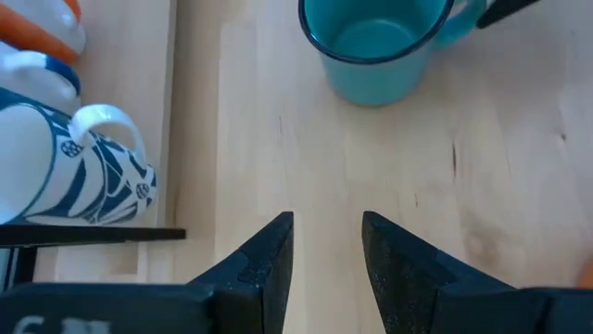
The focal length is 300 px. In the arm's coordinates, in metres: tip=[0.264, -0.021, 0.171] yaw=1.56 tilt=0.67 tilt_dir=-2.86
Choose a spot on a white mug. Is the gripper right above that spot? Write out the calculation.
White mug: pixel (65, 172)
Spot straight below the gripper: (355, 245)
Offset right in the picture ≈ -0.174 m
Offset up in the picture ≈ 0.041 m
Picture right, in the arm's axes = (cos(yaw), sin(yaw)) = (cos(1.56), sin(1.56)) = (0.011, 1.000)
Picture up, in the arm's axes = (-sin(yaw), cos(yaw)) = (-1.000, 0.011)
Move = offset right × picture right + offset up × picture up = -0.174 × (0.011, 1.000) + 0.041 × (-1.000, 0.011) = (-0.043, -0.174) m
New position = tip + move = (0.264, -0.021) + (-0.043, -0.174) = (0.221, -0.195) m
Distance to move = √((-0.043)² + (-0.174)²) = 0.179 m
Lined up (within 0.02 m)? 0.179 ≥ 0.02, so no
